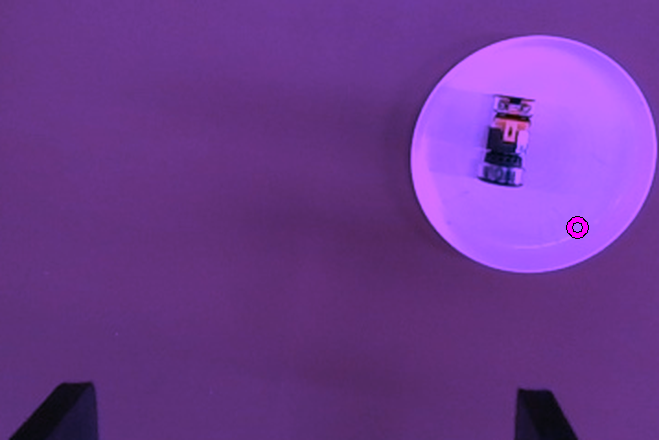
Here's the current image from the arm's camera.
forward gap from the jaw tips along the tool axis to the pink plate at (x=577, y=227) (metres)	0.397
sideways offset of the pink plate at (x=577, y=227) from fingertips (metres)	right: 0.187
